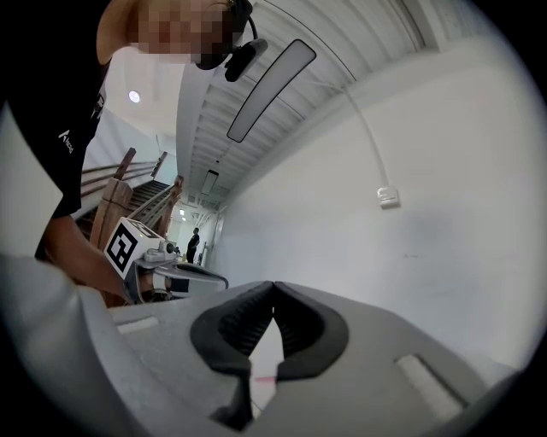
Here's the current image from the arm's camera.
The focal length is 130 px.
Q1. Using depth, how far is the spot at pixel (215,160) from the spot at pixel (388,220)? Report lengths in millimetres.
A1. 2806mm

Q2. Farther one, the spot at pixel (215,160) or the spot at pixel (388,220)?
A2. the spot at pixel (215,160)

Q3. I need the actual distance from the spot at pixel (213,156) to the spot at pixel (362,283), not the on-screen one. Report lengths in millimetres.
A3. 2837mm

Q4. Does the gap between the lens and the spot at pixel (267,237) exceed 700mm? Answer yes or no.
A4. yes

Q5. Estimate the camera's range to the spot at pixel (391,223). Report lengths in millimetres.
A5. 473mm

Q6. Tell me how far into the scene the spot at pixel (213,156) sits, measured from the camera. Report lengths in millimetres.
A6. 2277mm

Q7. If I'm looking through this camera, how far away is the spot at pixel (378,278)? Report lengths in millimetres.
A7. 452mm

